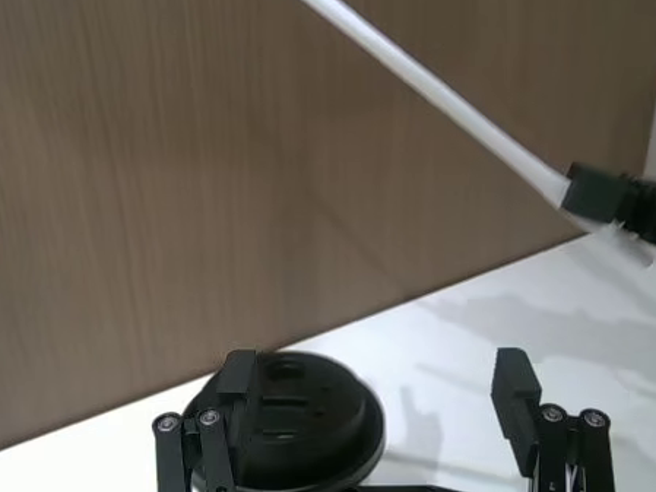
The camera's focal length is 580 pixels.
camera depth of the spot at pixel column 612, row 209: 206 mm
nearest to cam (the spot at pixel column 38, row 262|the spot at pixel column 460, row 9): The spot at pixel column 38, row 262
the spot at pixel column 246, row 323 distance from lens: 460 mm
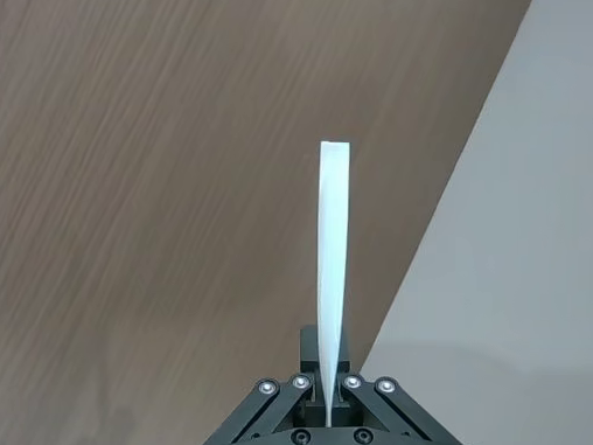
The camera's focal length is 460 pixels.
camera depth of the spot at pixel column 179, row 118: 307 mm
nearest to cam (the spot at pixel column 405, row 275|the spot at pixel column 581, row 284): The spot at pixel column 581, row 284
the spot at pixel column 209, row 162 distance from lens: 341 mm
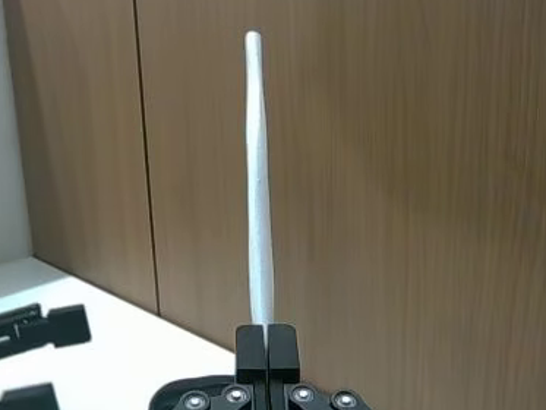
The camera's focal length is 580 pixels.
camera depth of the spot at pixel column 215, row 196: 563 mm
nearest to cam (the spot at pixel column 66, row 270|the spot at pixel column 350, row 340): The spot at pixel column 350, row 340
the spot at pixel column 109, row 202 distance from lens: 715 mm
